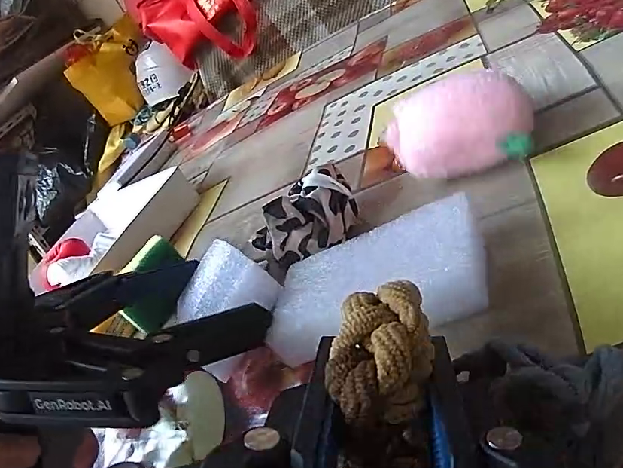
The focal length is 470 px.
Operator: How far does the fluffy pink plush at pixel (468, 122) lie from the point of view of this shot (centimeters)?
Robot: Roughly 21.1 cm
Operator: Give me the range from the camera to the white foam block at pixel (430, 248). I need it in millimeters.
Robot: Roughly 169 mm
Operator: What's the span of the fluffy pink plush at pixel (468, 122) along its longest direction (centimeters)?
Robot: Roughly 7.6 cm
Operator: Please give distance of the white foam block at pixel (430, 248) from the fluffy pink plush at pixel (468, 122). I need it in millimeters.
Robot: Roughly 75 mm
